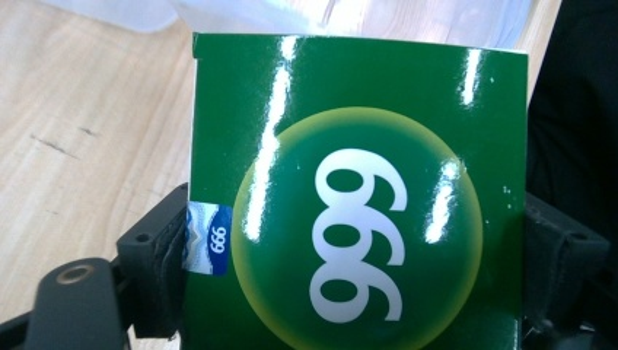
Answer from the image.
[request] camera to the spot at pixel 421,114 distance pls
Reply in plain English.
[reply] I'd say 7.1 cm.
[request] need distance the spot at pixel 244,334 to the spot at pixel 145,85
Reply in plain English.
[reply] I'd say 23.4 cm.
[request] The spot at pixel 145,85: more than 35 cm from the lens or not? Return a boolean.
[reply] False
[request] In this picture, how far from the camera is the spot at pixel 31,82? Reply in plain English.
[reply] About 24.8 cm.
[request] Work out whether the spot at pixel 244,334 or the spot at pixel 142,152 is the more distant one. Reply in plain English.
[reply] The spot at pixel 142,152 is the farther one.
